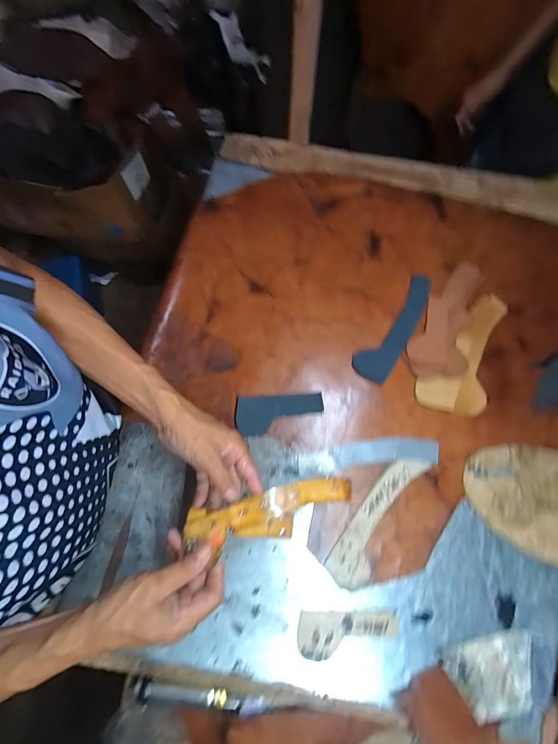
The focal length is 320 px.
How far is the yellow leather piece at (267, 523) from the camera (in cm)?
35.6
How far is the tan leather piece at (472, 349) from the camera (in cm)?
49.4
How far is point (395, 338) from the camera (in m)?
0.496
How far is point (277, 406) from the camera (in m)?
0.470
